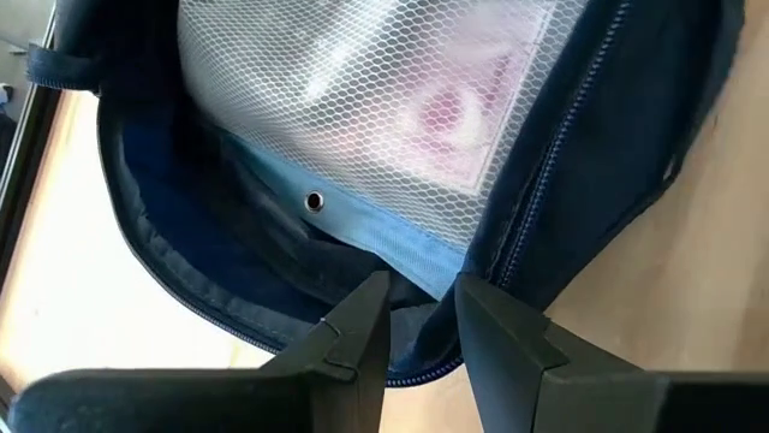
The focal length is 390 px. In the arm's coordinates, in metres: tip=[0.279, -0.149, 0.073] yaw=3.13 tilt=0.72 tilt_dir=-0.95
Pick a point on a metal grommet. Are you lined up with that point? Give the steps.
Metal grommet: pixel (314, 199)
Spot straight below the gripper: (491, 294)
Error right in the picture ~ -0.093 m
Error up in the picture ~ 0.054 m
Picture right, in the arm's axes = (cos(yaw), sin(yaw)) = (cos(3.13), sin(3.13)) = (-1.000, 0.012)
Picture up, in the arm's axes = (-sin(yaw), cos(yaw)) = (-0.012, -1.000)
Move = error right * picture right + error up * picture up = -0.093 * (-1.000, 0.012) + 0.054 * (-0.012, -1.000) = (0.092, -0.055) m
New position = tip + move = (0.279, -0.149) + (0.092, -0.055) = (0.371, -0.204) m
Length of the move = sqrt(0.092**2 + (-0.055)**2) = 0.107 m
Lined up (within 0.02 m)? 0.107 >= 0.02, so no
